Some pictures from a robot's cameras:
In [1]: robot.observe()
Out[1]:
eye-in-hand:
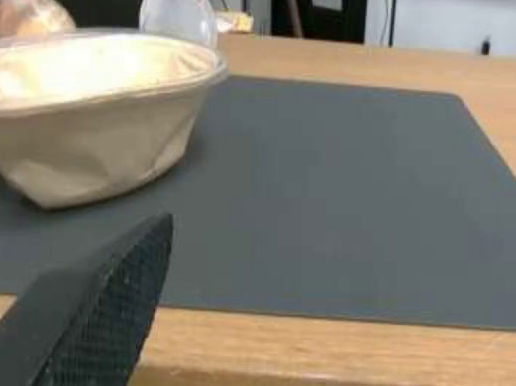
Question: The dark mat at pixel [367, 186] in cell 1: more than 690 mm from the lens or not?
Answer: No

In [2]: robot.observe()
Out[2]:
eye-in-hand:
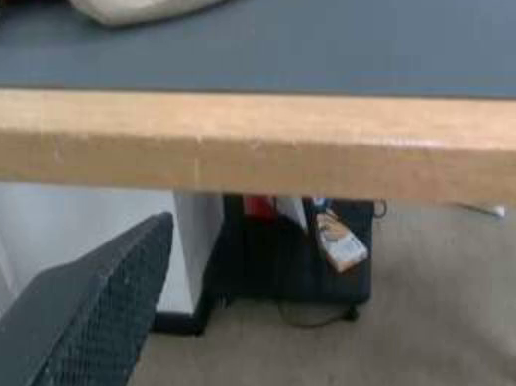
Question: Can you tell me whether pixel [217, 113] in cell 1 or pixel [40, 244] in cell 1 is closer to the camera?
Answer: Pixel [40, 244] in cell 1

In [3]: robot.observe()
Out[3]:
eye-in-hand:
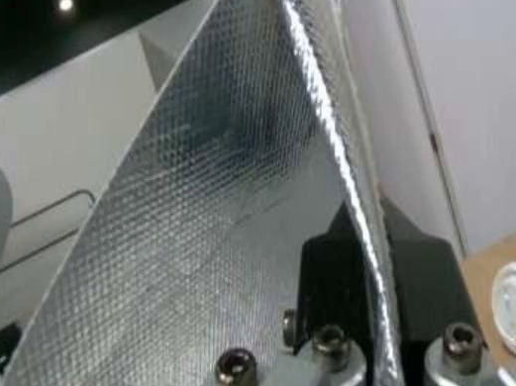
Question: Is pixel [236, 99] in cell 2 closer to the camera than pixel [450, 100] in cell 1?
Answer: Yes

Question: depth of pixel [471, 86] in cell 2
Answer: About 206 mm

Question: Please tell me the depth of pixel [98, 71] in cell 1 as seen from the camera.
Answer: About 413 mm

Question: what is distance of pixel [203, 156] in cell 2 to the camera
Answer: About 202 mm

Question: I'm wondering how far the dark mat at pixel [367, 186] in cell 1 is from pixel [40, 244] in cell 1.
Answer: About 216 mm

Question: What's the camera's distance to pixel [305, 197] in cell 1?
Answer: About 344 mm

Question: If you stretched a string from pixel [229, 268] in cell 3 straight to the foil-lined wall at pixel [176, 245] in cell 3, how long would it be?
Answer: About 19 mm

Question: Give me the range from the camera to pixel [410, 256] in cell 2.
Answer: About 1304 mm

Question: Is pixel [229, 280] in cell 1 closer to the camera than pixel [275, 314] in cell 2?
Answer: Yes

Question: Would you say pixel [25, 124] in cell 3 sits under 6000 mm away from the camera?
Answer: Yes

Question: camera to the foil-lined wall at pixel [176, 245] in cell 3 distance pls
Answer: About 171 mm

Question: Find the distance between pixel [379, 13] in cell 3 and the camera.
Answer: About 1282 mm

